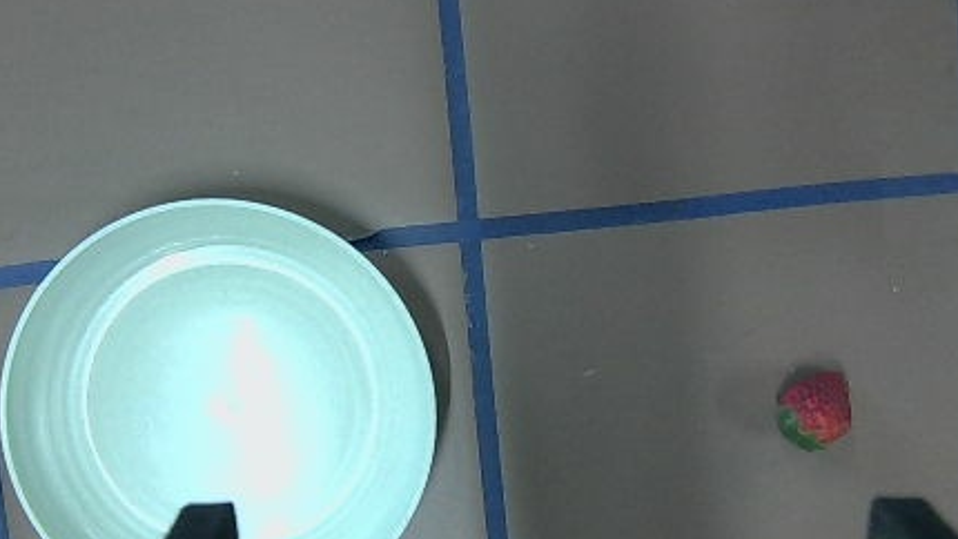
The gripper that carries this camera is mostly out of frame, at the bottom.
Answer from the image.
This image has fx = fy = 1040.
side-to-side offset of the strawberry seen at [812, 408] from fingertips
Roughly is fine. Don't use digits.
Five inches right.

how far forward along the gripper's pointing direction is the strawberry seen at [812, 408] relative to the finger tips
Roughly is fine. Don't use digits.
Twelve inches.

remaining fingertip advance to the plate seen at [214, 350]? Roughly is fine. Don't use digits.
Thirteen inches.

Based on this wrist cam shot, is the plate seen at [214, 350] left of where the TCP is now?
Yes.

